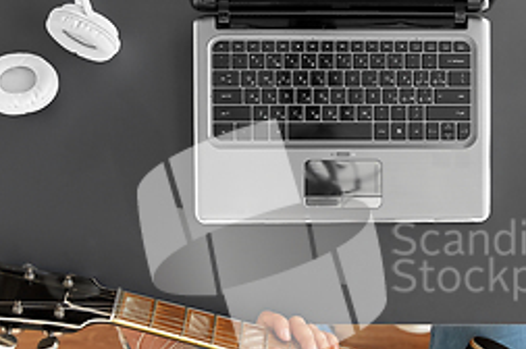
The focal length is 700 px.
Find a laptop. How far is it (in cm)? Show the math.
Location: (342, 75)
Edges: (196, 88), (487, 67)
Size in the image = √((487 − 196)² + (88 − 67)²) = 292 px
Real size ≈ 31.9 cm
Distance from the camera = focal length × real size / size in the image = 700 × 31.9 / 292 = 76.5 cm
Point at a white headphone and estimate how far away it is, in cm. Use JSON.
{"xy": [25, 67], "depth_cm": 74.2}
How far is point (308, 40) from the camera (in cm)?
76.0
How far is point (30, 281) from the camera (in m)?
0.73
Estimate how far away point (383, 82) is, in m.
0.77
